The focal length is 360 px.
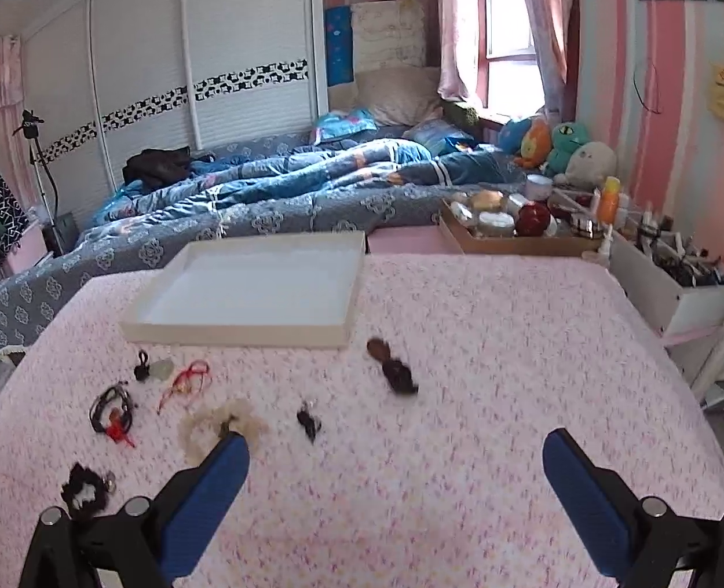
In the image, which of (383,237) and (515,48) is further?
(515,48)

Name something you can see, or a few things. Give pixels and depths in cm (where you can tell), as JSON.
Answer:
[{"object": "empty white tray", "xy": [242, 334], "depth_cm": 39.6}, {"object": "black scrunchie", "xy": [83, 491]}, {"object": "red string", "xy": [187, 381]}, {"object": "orange bead", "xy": [116, 416], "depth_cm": 31.6}, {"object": "cream scrunchie", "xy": [218, 419], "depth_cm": 31.5}, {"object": "brown pendant", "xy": [391, 367], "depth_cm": 34.9}]

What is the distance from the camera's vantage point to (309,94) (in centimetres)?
234.5

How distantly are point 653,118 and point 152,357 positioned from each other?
4.006 ft

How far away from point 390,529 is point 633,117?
45.12 inches

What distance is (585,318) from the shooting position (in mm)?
404

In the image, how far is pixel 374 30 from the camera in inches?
84.61

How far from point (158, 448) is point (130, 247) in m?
0.76

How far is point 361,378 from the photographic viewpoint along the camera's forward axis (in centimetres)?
35.7

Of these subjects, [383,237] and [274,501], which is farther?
[383,237]

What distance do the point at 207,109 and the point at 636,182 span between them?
2.75 metres

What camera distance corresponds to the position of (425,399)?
32.6 centimetres

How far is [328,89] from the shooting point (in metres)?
2.40

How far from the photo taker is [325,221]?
0.85 meters

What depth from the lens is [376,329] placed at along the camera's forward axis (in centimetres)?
41.9

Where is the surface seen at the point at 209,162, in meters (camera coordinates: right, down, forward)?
(-1.076, -0.938, 2.236)

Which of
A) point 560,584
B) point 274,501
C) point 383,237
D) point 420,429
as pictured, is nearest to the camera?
point 560,584

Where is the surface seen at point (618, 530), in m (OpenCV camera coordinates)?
(0.056, 0.051, 0.050)
